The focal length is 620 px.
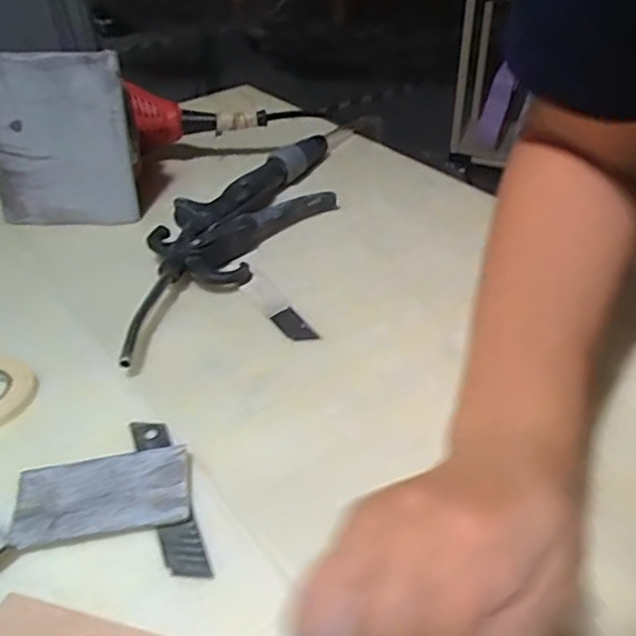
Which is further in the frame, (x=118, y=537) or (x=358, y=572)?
(x=118, y=537)

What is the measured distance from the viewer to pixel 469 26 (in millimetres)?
1745

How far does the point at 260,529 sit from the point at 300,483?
0.100ft

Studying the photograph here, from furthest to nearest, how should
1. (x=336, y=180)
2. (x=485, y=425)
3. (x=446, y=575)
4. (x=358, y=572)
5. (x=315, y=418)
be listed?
(x=336, y=180) > (x=315, y=418) > (x=485, y=425) > (x=358, y=572) > (x=446, y=575)

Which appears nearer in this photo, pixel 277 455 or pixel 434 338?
pixel 277 455

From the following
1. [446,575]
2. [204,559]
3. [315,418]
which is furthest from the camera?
[315,418]

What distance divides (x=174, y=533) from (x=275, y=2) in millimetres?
2410

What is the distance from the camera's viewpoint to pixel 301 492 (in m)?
0.292

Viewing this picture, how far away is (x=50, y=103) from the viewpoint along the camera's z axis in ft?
1.547

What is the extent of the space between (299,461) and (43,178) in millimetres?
331

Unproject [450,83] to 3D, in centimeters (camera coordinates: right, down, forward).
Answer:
(52.2, -92.0, 247.5)

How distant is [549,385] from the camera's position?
0.827 feet

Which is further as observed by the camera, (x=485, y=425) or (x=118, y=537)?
(x=118, y=537)

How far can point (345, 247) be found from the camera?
47.1cm

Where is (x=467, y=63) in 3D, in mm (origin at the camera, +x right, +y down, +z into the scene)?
(425, -721, 1779)

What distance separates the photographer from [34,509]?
28.8cm

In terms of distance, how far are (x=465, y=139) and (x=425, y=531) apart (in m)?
1.842

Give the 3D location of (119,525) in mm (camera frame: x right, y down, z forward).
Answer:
(-89, 94, 280)

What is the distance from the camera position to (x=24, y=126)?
47.7 centimetres

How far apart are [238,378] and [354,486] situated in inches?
3.97

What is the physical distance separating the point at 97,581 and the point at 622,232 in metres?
0.281

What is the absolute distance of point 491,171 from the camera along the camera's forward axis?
1.866 m

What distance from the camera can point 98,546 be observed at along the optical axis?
274 mm
